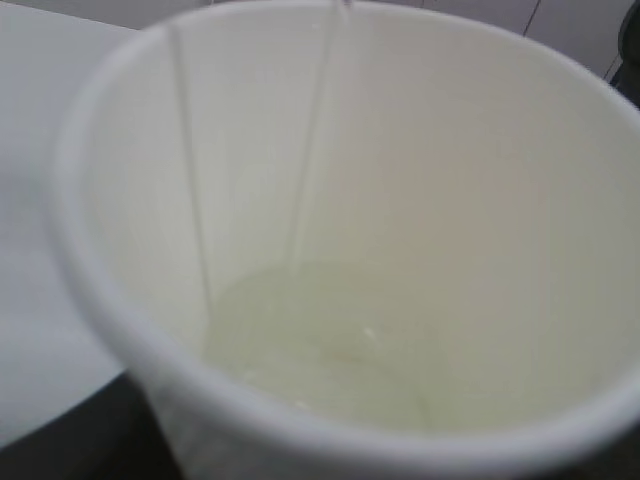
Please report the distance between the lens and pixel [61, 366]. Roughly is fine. 8 in.
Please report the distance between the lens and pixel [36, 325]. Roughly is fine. 9 in.
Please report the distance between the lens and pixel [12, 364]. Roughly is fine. 8 in.
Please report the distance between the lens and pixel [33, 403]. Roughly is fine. 8 in.
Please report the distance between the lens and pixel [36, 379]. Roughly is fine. 8 in.
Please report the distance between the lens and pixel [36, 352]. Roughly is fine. 8 in.
